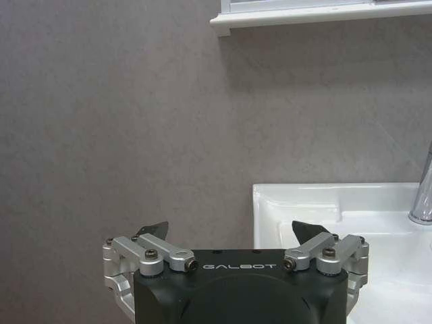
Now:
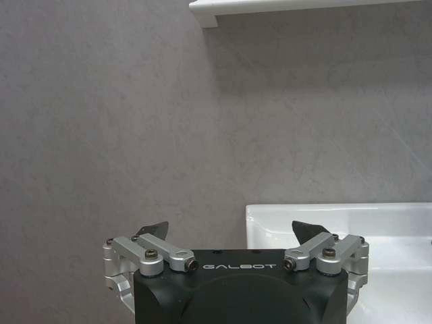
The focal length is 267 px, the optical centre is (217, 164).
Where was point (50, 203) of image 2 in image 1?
[87, 183]
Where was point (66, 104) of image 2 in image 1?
[104, 98]
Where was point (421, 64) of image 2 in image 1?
[398, 66]
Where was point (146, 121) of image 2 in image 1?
[170, 113]
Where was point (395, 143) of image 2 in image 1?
[378, 132]
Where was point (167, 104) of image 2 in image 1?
[187, 99]
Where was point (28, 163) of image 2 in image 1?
[69, 148]
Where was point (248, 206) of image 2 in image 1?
[254, 185]
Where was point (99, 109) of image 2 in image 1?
[131, 102]
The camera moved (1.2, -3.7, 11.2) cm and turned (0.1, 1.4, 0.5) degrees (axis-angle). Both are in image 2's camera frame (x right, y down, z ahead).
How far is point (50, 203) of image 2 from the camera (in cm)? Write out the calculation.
Same point in image 1: (87, 183)
Lens distortion: small
Without the rotation = (87, 183) rotated by (-0.1, -1.4, -0.5) degrees = (79, 185)
Disparity in x = 79 - 50 = 29 px
Pixels from centre = 79 - 217 = -138 px
Depth = (focal length * move right - pixels from centre * move ahead) / disparity = (267 * 1.2 - (-138) * 11.2) / 29 = (320.4 - (-1545.6)) / 29 = 1866 / 29 = 64.3 cm
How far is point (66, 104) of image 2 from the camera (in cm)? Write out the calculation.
Same point in image 1: (104, 98)
Lens distortion: small
Without the rotation = (104, 98) rotated by (-0.1, -1.4, -0.5) degrees = (96, 99)
Disparity in x = 96 - 66 = 30 px
Pixels from centre = 96 - 217 = -121 px
Depth = (focal length * move right - pixels from centre * move ahead) / disparity = (267 * 1.2 - (-121) * 11.2) / 30 = (320.4 - (-1355.2)) / 30 = 1675.6 / 30 = 55.9 cm
